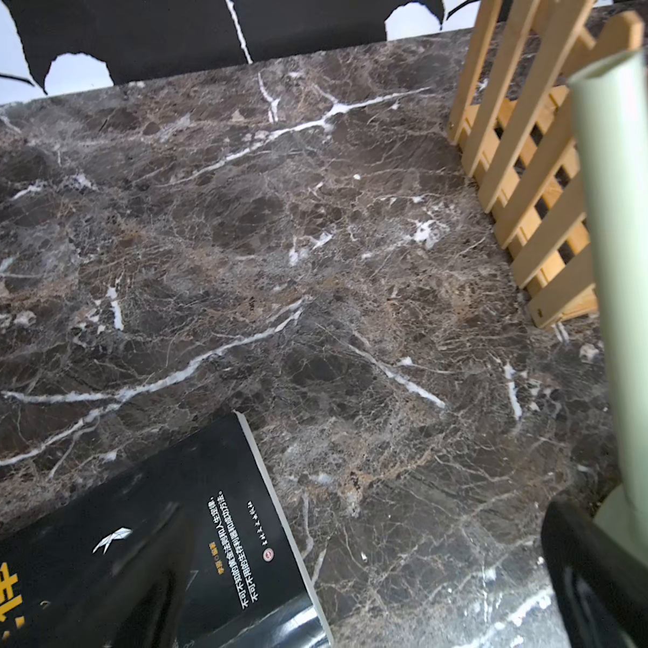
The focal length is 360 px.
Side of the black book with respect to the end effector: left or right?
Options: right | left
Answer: left
